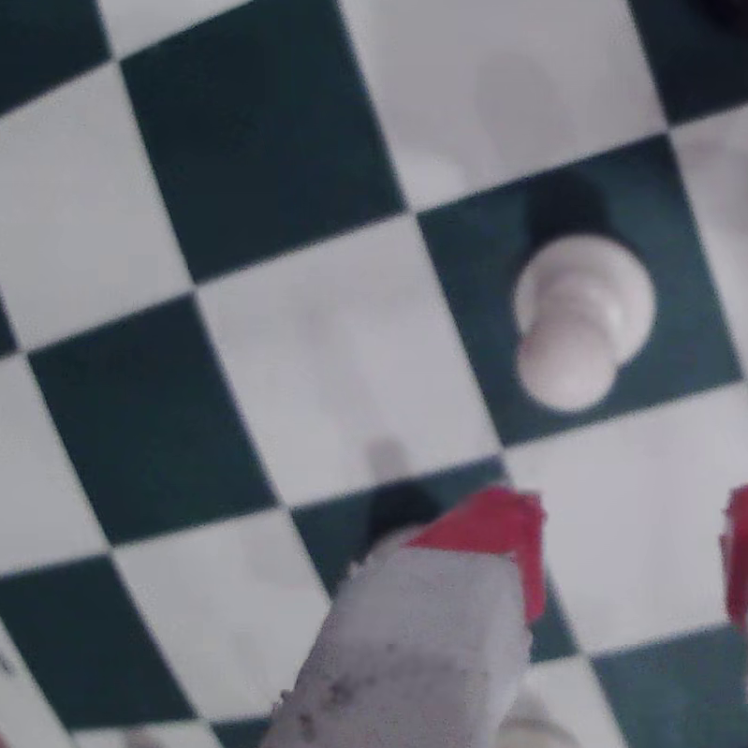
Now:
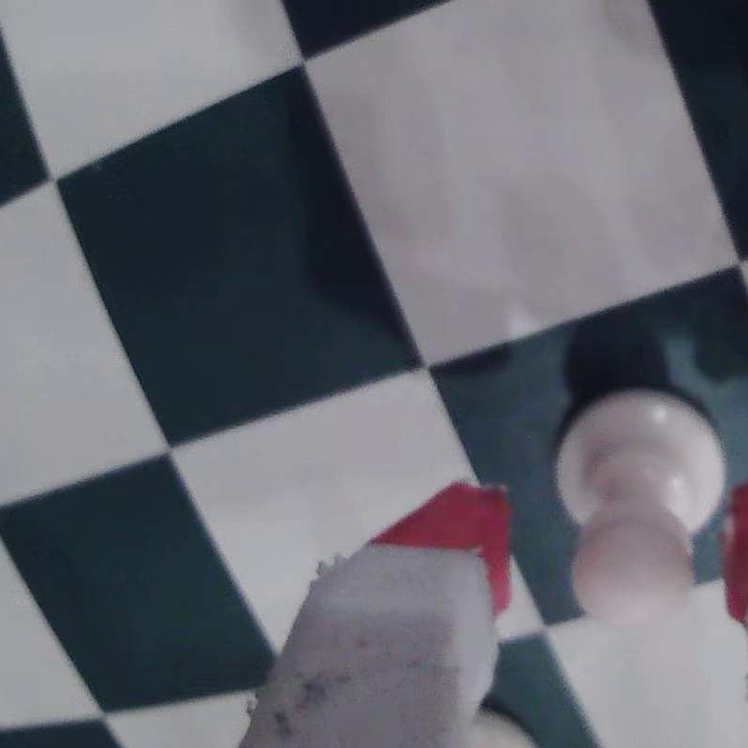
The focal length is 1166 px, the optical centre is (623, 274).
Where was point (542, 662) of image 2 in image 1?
[501, 485]
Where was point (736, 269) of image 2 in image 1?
[665, 134]
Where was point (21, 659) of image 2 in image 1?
[39, 500]
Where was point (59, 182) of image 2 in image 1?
[121, 62]
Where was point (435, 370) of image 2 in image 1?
[420, 215]
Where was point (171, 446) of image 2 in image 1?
[196, 284]
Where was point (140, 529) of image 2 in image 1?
[164, 364]
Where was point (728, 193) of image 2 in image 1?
[660, 73]
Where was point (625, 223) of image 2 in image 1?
[578, 96]
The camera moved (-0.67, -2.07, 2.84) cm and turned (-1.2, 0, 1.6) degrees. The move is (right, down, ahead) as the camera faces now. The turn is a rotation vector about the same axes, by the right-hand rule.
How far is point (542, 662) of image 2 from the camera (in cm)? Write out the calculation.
Same point in image 1: (501, 485)
Lens distortion: too large to triangulate
Depth by eye: about 13.7 cm
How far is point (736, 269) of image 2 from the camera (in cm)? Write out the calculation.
Same point in image 1: (665, 134)
Lens distortion: small
Corrected for the turn = (665, 134) rotated by (1.2, 0, -1.6) degrees = (661, 108)
Shift in y = 108 - 269 = -161 px
Pixels from centre = 108 - 274 = -166 px
Depth = (focal length * move down - pixels from centre * move ahead) / shift = (1166 * (-2.07) - (-166) * 2.84) / (-161) = (-2413.62 - (-471.44)) / (-161) = -1942.18 / (-161) = 12.1 cm
